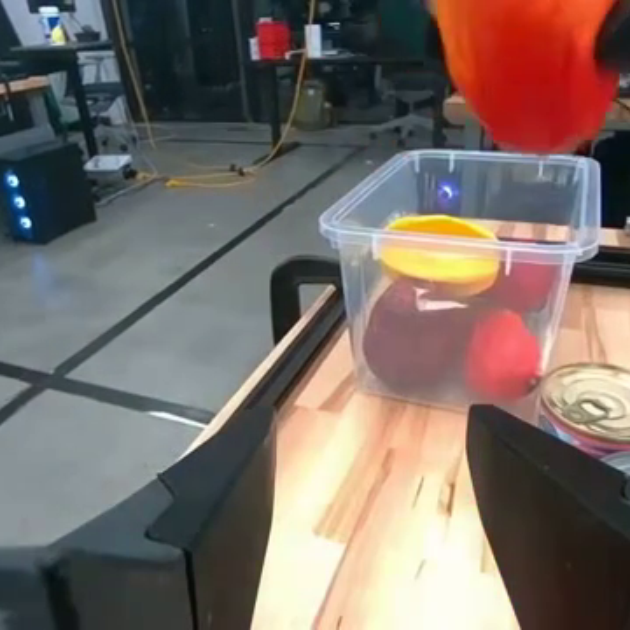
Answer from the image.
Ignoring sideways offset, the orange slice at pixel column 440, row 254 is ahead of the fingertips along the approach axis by 10.4 inches.
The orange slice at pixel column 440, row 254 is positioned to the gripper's right.
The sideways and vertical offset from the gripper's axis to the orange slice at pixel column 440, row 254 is 2.4 inches right and 1.2 inches down.
